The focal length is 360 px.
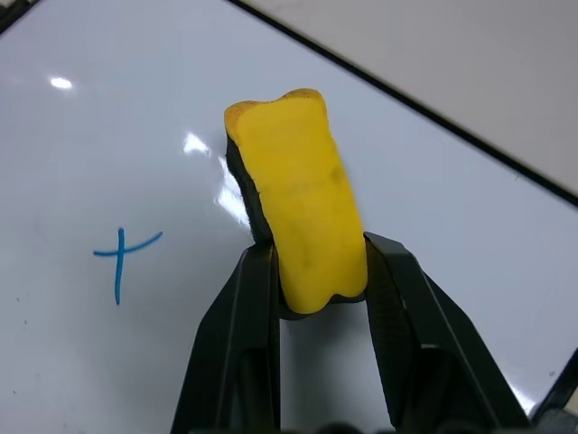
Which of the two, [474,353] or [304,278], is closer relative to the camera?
[474,353]

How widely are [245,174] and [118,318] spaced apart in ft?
0.215

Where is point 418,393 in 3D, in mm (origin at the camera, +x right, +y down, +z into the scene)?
(26, 34, 68)

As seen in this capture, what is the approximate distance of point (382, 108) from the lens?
0.454ft

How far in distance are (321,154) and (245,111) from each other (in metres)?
0.027

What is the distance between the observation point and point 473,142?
0.438ft

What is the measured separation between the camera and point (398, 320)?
0.228 ft

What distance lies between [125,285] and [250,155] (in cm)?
6.4

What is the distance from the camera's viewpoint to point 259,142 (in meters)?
0.104

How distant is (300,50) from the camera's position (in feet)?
0.485

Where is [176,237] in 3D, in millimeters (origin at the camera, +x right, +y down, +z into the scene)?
(-38, 7, 126)

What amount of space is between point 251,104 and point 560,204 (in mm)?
114

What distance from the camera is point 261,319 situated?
0.066m

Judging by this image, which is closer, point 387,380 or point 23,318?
point 387,380

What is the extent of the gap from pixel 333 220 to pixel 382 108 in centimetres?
6.6

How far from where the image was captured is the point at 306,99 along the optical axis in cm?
10.8

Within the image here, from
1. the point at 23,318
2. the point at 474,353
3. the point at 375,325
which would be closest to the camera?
the point at 474,353

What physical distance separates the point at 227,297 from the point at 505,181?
0.367 ft

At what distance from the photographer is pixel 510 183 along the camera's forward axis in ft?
0.420

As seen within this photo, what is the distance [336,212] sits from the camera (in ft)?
0.314

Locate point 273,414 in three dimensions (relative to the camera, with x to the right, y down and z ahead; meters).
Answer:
(-0.002, 0.039, 0.069)

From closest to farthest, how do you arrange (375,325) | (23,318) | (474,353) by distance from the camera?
(474,353) → (375,325) → (23,318)

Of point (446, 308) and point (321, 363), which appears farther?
point (321, 363)
